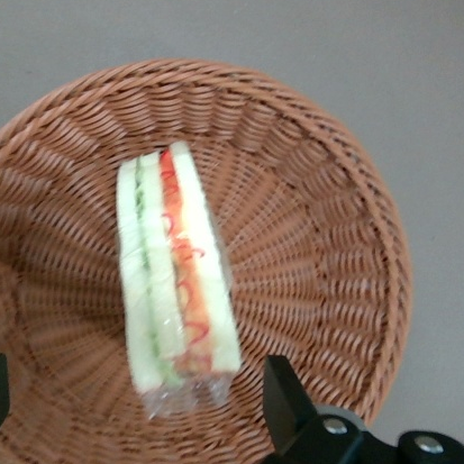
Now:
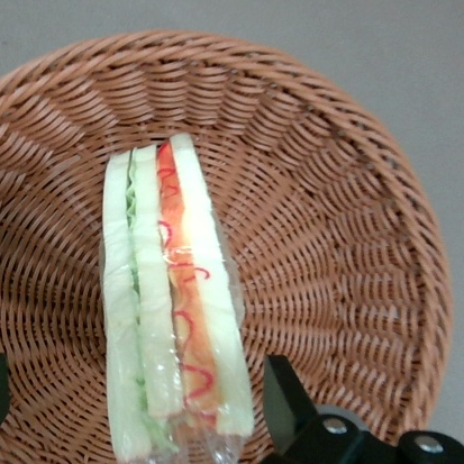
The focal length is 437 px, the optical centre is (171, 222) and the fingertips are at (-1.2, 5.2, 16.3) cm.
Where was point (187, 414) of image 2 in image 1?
[189, 356]
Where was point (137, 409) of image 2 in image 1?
[151, 355]
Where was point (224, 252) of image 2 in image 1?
[216, 236]
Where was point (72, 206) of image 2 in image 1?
[91, 205]
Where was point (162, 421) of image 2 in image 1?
[170, 363]
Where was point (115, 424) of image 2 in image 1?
[134, 365]
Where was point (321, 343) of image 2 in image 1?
[307, 314]
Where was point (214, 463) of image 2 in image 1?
[211, 393]
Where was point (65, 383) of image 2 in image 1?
[91, 355]
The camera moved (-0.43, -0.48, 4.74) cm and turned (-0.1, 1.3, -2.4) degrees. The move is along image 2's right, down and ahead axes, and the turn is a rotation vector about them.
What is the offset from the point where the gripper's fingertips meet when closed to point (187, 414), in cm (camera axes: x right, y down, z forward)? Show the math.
Same point in image 1: (189, 356)
Lens distortion: small
With the camera's turn undone = (189, 356) rotated by (0.1, -1.3, 2.4) degrees = (173, 356)
Disparity in y = 356 - 414 = -58 px
Pixels from centre = 356 - 222 = 134 px
Depth = (focal length * move down - pixels from centre * move ahead) / disparity = (437 * (-0.48) - 134 * 4.74) / (-58) = (-209.76 - 635.16) / (-58) = -844.92 / (-58) = 14.6 cm
Right of the camera = (x - centre x) * depth / focal length = (187 - 171) * 14.6 / 437 = 0.5 cm
Down from the camera = (y - centre y) * depth / focal length = (414 - 222) * 14.6 / 437 = 6.4 cm
Offset = (right, down, depth) - fingertips = (0.5, 6.4, 14.6) - (-1.2, 5.2, 16.3) = (1.7, 1.2, -1.7) cm
Between the fingers? yes
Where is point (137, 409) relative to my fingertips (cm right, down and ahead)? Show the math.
Same point in image 1: (151, 355)
Lens distortion: small
With the camera's turn undone = (151, 355) rotated by (0.1, -1.3, 2.4) degrees = (136, 353)
Disparity in y = 353 - 409 = -56 px
Pixels from centre = 353 - 222 = 131 px
Depth = (focal length * move down - pixels from centre * move ahead) / disparity = (437 * (-0.48) - 131 * 4.74) / (-56) = (-209.76 - 620.94) / (-56) = -830.7 / (-56) = 14.8 cm
Right of the camera = (x - centre x) * depth / focal length = (137 - 171) * 14.8 / 437 = -1.2 cm
Down from the camera = (y - centre y) * depth / focal length = (409 - 222) * 14.8 / 437 = 6.3 cm
Offset = (right, down, depth) - fingertips = (-1.2, 6.3, 14.8) - (-1.2, 5.2, 16.3) = (0.0, 1.1, -1.5) cm
Between the fingers? yes
